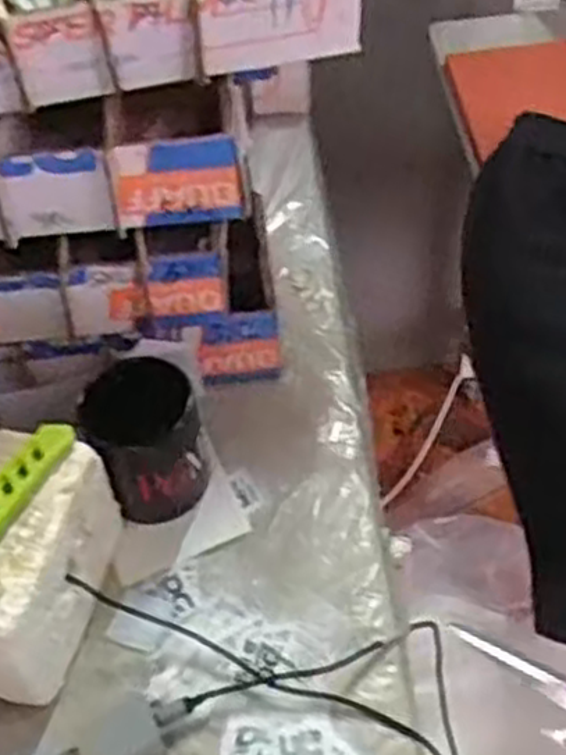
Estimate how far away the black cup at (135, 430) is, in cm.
71.6
